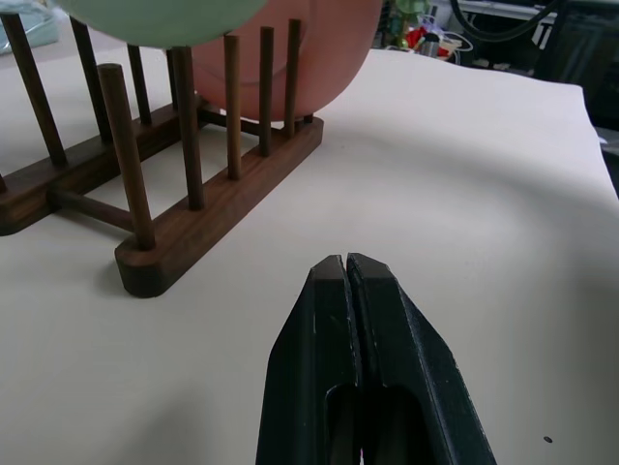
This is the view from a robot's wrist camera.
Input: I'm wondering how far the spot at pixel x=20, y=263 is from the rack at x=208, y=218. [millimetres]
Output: 94 millimetres
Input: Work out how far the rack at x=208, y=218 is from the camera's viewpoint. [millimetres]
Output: 202 millimetres
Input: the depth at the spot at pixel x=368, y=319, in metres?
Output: 0.070 metres
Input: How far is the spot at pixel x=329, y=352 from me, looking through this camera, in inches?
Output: 2.5 inches
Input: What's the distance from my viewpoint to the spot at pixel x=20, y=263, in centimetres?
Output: 18.6 centimetres
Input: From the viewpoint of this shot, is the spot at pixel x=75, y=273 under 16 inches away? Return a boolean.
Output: True
